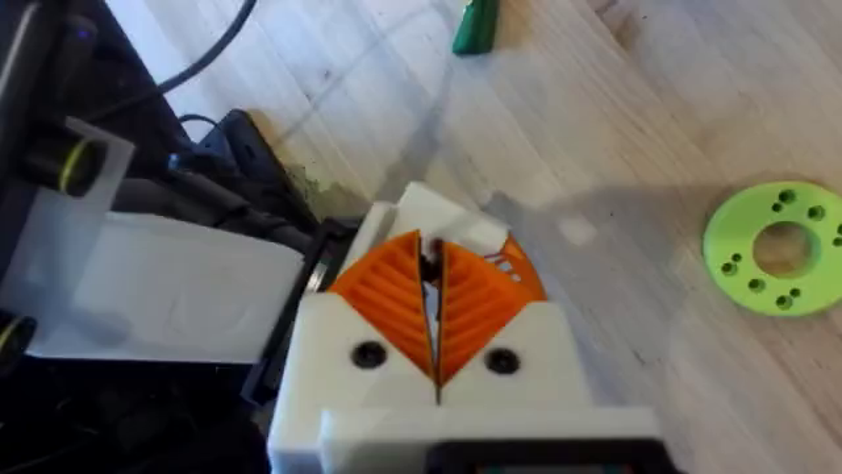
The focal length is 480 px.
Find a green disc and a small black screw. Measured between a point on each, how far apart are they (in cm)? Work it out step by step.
Green disc: pixel (796, 294), depth ~ 31.5 cm
Small black screw: pixel (370, 353), depth ~ 14.1 cm
Gap across the image ~ 25.9 cm
Depth gap = 31.5 - 14.1 = 17.4 cm
Distance = sqrt(gap across the image**2 + depth gap**2) = sqrt(25.9**2 + 17.4**2) = 31.2 cm
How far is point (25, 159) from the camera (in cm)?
14.4
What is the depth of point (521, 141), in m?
0.379
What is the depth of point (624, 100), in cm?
35.4
